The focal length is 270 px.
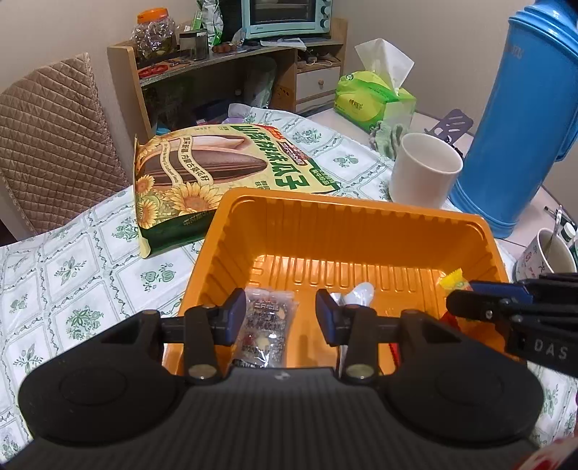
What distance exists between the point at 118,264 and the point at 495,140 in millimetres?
476

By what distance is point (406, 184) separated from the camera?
0.945 ft

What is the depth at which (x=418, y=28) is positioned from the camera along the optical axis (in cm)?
68.8

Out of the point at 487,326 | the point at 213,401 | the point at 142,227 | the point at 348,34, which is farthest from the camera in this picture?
the point at 348,34

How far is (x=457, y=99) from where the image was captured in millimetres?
762

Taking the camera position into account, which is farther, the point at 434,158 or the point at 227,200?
the point at 434,158

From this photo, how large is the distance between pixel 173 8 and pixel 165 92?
37.8 cm

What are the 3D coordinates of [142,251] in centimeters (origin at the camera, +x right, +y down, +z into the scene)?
(-15.6, 2.6, 27.5)

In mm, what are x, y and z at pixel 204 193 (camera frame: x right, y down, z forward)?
(-82, -37, 275)

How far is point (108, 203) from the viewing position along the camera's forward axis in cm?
32.9

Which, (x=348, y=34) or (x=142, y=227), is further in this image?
(x=348, y=34)

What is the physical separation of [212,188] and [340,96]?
0.35 m

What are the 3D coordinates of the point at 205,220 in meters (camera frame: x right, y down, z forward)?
(-0.080, -0.009, 0.275)

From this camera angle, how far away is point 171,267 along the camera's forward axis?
10.39 inches

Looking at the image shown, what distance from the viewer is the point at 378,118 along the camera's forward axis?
1.387 ft

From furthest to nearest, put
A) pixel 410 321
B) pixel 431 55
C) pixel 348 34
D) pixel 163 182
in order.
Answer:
pixel 348 34 > pixel 431 55 > pixel 163 182 > pixel 410 321

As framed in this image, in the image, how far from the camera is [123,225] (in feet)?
0.99

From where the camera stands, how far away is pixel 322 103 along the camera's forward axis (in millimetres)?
1100

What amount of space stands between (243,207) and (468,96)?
0.98 m

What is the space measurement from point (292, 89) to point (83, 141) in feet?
2.59

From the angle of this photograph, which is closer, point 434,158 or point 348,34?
point 434,158

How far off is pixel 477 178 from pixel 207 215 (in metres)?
0.34

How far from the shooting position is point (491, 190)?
27.3cm
